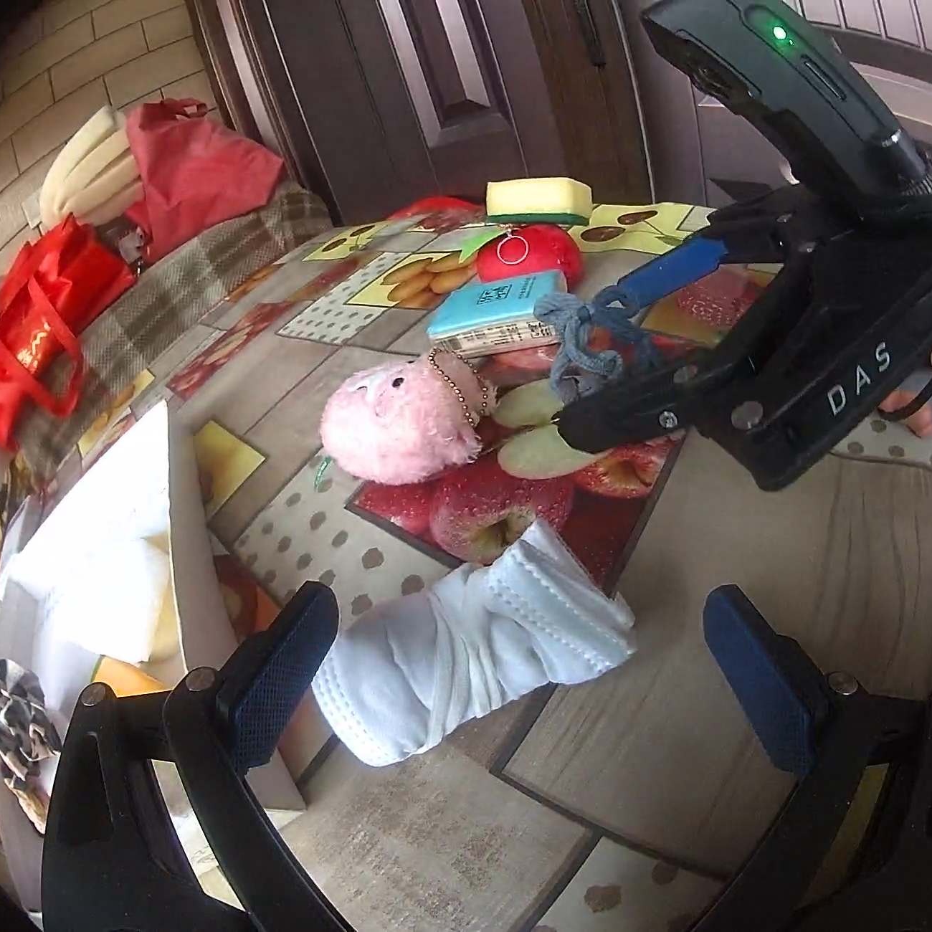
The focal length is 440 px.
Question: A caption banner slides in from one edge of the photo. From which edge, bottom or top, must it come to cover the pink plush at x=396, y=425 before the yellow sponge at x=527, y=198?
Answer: Bottom.

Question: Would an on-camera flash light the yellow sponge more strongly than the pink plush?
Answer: No.

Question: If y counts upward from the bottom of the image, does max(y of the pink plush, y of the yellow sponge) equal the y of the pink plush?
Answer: No.

